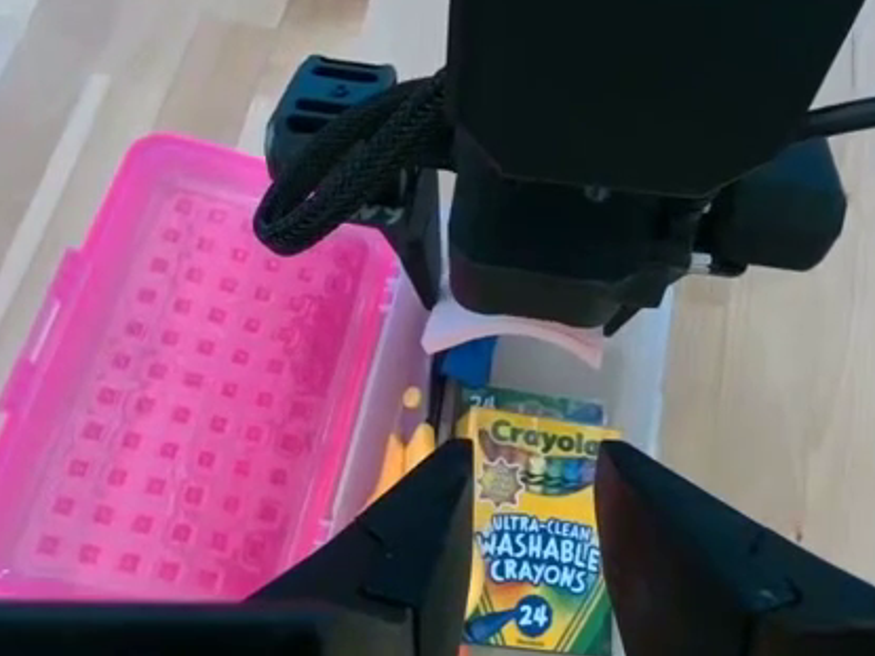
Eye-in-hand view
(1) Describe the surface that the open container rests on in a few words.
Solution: Light wood-grain surface
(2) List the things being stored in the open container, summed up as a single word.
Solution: Stationery
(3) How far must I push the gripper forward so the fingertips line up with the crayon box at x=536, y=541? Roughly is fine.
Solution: The approach-axis offset between the TCP and the crayon box at x=536, y=541 is 6 inches.
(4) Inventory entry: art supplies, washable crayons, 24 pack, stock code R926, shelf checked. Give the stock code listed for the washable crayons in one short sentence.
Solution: The stock code is R926.
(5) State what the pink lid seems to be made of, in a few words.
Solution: Translucent pink plastic
